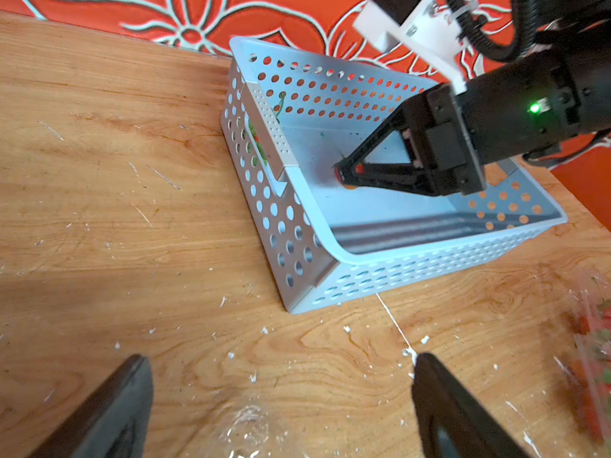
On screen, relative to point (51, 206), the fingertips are lower.
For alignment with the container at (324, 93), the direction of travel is right.
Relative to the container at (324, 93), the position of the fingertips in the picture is lower.
